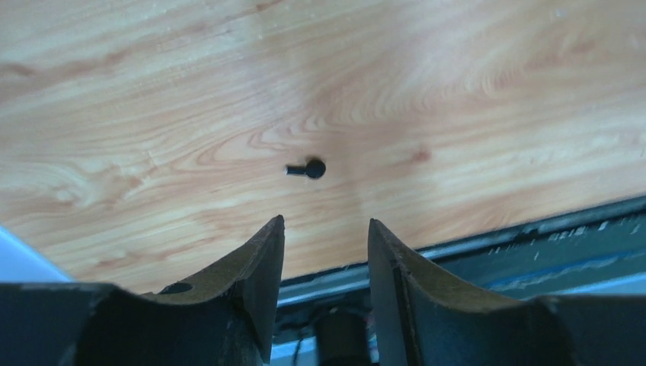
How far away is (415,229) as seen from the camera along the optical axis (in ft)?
1.06

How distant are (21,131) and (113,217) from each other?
0.290 ft

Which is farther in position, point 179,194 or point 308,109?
point 179,194

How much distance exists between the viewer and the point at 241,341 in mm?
65

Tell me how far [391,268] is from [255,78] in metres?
0.17

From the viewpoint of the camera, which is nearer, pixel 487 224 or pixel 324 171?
pixel 324 171

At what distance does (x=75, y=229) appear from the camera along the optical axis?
0.920ft

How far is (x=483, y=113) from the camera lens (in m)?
0.24

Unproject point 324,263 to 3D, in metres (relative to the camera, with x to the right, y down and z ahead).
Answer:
(-0.004, 0.080, 0.342)

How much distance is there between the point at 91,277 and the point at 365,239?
274 mm

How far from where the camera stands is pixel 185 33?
192 mm

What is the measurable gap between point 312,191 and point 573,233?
291mm

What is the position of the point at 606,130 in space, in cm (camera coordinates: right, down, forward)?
(22.7, -4.6, 26.6)

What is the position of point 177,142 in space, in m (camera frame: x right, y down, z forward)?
(-0.109, -0.032, 0.237)

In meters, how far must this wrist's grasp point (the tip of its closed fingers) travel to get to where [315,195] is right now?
0.13

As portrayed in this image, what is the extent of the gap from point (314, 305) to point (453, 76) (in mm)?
282

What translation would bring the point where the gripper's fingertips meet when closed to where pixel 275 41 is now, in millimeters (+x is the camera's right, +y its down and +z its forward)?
(-31, -105, 50)

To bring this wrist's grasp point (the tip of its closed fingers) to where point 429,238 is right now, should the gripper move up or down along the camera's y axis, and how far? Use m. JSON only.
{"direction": "down", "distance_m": 0.035}

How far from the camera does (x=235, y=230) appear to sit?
11.79 inches

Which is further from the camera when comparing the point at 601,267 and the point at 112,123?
the point at 601,267

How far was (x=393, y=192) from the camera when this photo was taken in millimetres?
288

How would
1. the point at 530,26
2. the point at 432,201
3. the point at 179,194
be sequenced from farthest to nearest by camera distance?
the point at 432,201 > the point at 179,194 > the point at 530,26

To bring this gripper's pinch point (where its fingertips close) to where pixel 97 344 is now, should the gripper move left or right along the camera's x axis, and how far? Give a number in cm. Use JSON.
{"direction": "left", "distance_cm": 2.1}

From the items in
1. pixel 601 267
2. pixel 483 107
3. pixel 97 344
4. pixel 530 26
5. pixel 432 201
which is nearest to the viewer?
pixel 97 344

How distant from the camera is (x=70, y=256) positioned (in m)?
0.30

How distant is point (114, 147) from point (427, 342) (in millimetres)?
253

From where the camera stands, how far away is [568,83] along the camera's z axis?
23.6 cm
